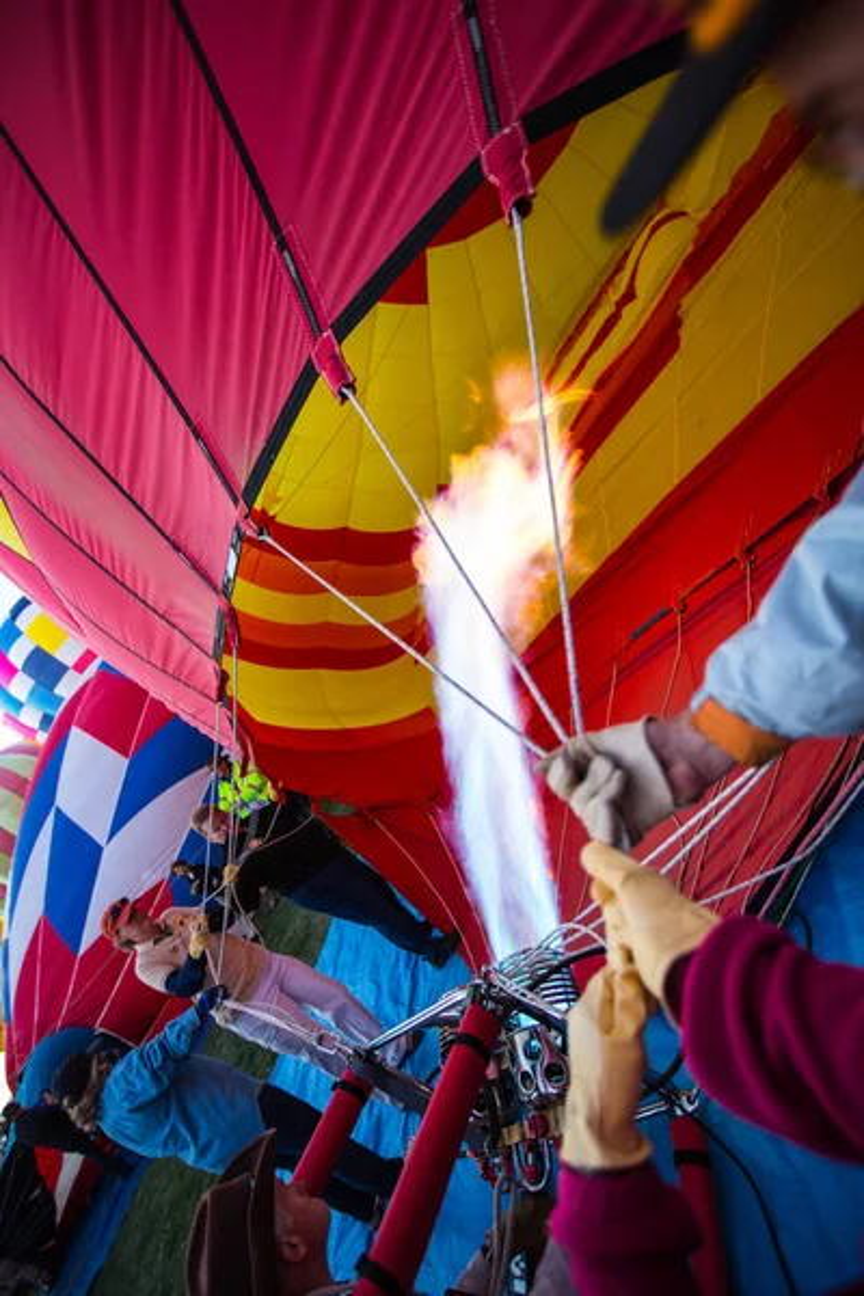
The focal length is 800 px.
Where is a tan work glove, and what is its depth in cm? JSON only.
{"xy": [605, 1074], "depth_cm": 109.1}
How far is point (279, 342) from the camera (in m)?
2.35
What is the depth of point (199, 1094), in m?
2.90
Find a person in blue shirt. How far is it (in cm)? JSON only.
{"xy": [208, 1111], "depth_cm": 287.6}
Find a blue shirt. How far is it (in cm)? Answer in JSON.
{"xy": [180, 1100], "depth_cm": 287.1}
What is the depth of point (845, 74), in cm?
97.1
